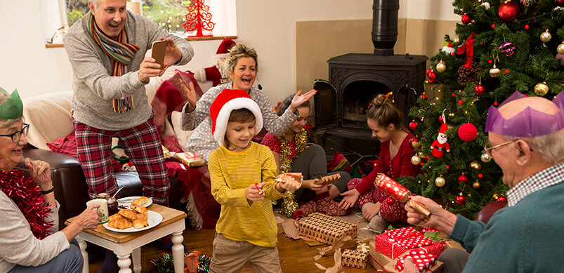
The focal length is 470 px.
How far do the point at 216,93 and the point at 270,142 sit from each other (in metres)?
0.51

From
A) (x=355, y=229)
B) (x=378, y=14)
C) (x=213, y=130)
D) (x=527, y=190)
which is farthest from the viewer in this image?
(x=378, y=14)

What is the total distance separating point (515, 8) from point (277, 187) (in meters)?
1.50

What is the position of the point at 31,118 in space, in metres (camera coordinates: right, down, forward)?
(-1.66, -0.12, 3.12)

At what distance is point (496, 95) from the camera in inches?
95.0

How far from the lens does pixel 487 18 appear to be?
8.25ft

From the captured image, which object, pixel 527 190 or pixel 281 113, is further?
pixel 281 113

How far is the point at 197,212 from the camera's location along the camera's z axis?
327 cm

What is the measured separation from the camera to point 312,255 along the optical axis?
2879 millimetres

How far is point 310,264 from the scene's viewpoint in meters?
2.77

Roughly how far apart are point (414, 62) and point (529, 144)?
2.81m

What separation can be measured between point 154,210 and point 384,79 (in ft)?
8.15

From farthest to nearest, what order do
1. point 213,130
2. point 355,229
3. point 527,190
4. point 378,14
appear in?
point 378,14 → point 355,229 → point 213,130 → point 527,190

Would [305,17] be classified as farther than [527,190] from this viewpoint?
Yes

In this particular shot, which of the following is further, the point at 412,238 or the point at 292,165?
the point at 292,165

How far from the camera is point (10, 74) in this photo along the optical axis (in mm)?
3668

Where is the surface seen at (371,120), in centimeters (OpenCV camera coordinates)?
(62, -11, 323)

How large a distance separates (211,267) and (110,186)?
86cm

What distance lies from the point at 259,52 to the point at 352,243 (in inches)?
93.6

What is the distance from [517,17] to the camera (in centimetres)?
245

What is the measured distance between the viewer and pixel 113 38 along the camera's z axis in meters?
2.50

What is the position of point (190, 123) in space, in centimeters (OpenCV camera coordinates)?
(-59, -8, 305)

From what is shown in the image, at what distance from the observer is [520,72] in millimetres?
2379
